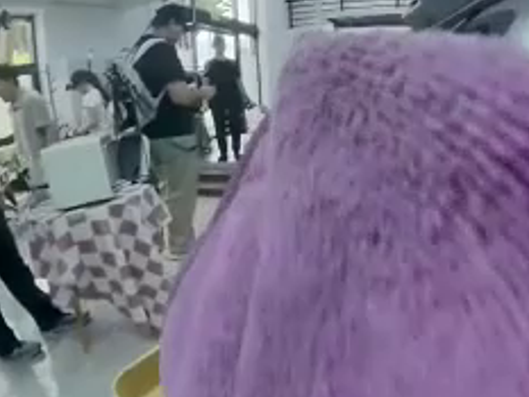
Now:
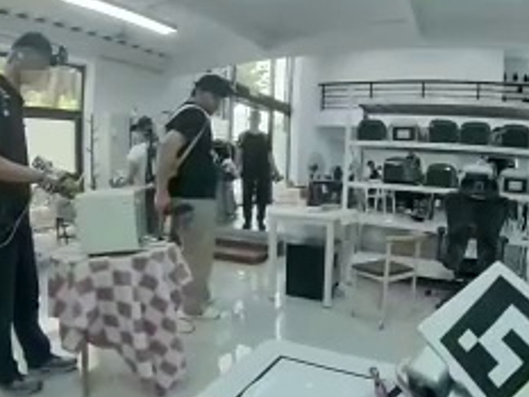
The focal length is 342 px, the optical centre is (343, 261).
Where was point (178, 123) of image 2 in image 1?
[144, 58]
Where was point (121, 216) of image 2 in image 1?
[90, 165]
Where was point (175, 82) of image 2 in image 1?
[130, 16]
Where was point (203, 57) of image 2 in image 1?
out of view
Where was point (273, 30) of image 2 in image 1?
out of view
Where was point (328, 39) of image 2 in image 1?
out of view
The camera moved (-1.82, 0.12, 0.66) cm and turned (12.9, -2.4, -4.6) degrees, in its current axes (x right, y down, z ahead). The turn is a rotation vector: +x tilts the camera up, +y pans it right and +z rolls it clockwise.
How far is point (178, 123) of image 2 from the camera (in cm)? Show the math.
Same point in image 1: (144, 58)
Lens distortion: too large to triangulate
Depth by eye ≈ 213.2 cm
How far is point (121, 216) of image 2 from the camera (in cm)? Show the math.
Same point in image 1: (90, 165)
Lens distortion: too large to triangulate
Depth by eye ≈ 136.9 cm
